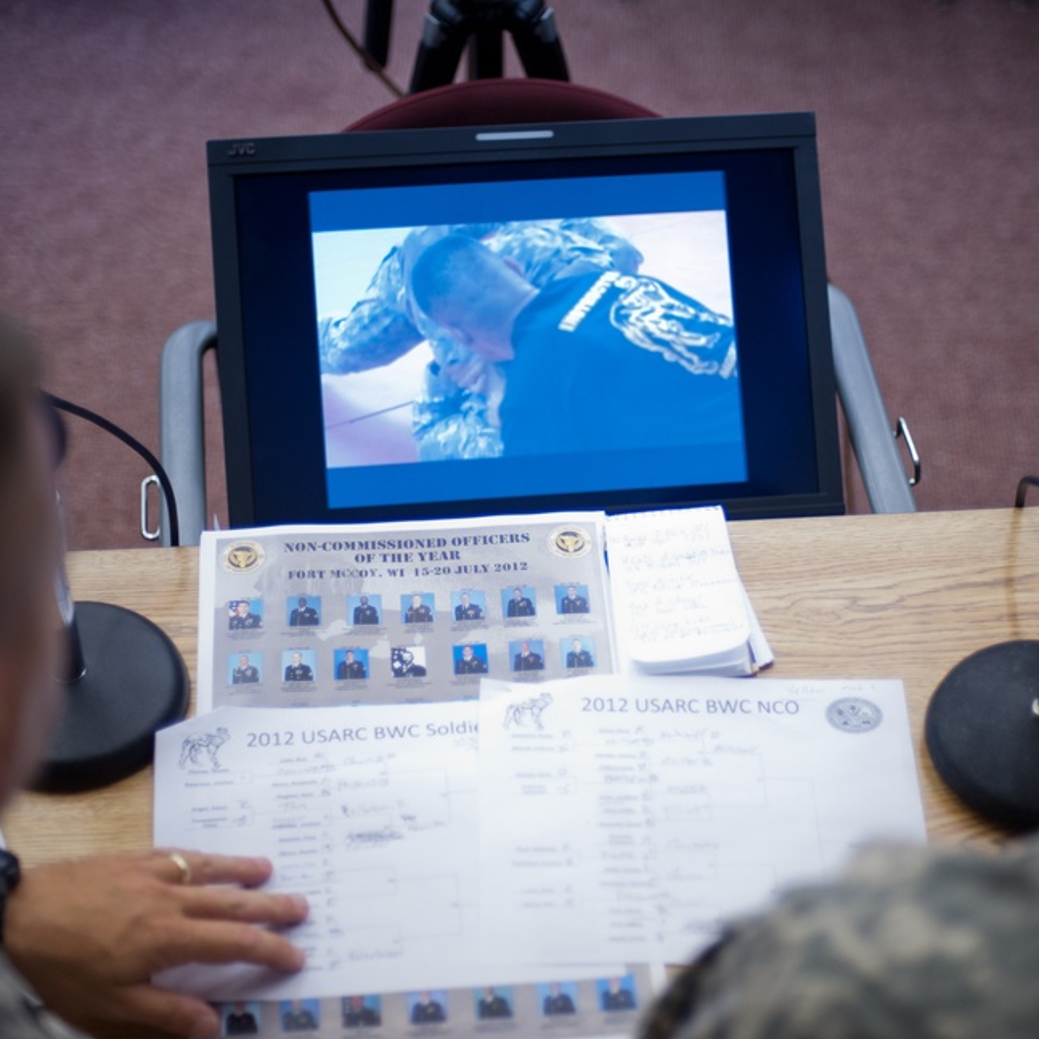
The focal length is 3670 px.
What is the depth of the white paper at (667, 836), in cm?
239.0
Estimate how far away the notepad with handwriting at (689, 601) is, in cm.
250.0
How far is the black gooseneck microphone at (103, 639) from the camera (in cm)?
243.4
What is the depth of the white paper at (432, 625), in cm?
249.3
